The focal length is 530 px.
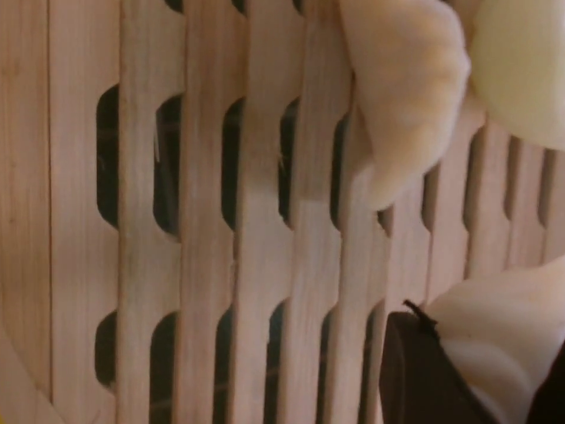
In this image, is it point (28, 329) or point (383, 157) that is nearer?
point (28, 329)

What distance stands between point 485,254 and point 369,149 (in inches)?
1.96

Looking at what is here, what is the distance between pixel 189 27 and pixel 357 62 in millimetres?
42

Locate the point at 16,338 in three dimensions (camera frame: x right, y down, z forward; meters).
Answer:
(-0.055, 0.026, 0.108)

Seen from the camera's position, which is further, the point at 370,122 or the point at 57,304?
the point at 370,122

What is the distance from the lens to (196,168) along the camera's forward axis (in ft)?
0.397

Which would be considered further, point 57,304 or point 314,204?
point 314,204

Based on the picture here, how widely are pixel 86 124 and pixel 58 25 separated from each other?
20mm

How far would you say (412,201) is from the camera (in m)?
0.146

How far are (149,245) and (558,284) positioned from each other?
8.3cm

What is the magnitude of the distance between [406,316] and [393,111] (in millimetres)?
49

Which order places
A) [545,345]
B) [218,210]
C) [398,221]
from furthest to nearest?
[398,221]
[218,210]
[545,345]

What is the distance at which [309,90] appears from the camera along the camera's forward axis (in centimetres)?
13.0

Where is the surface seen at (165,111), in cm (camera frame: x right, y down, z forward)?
(-2.6, -2.2, 11.6)

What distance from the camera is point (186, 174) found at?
0.394ft

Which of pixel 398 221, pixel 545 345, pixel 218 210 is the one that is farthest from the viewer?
pixel 398 221

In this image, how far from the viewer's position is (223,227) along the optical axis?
0.126 metres

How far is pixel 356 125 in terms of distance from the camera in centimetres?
13.7

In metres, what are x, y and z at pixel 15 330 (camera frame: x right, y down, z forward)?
(-0.055, 0.024, 0.108)

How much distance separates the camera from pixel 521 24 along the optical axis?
133 mm

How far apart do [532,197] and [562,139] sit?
0.024 m

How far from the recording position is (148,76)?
113 millimetres

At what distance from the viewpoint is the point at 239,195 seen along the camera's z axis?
127 millimetres
